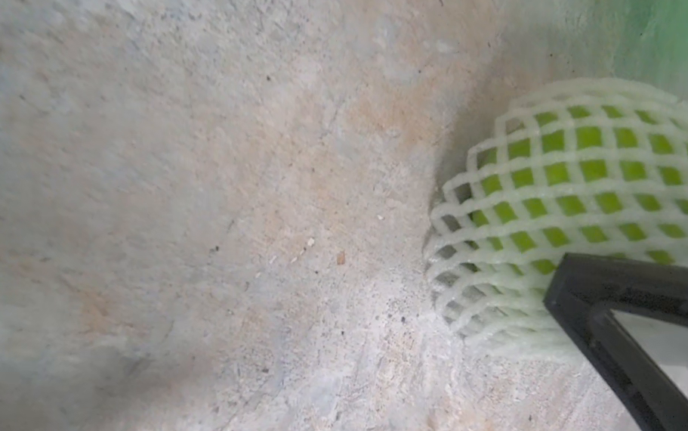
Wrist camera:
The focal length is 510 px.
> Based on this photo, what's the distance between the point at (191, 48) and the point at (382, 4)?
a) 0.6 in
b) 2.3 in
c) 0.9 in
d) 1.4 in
b) 2.3 in
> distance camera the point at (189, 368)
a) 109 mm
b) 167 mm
a) 109 mm
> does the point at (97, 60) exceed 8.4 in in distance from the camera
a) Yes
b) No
b) No
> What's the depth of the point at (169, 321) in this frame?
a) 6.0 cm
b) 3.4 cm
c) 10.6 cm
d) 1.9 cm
c) 10.6 cm
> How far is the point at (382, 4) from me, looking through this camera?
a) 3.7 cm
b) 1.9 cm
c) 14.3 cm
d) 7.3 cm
c) 14.3 cm
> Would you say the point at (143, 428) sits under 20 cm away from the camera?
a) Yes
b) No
a) Yes
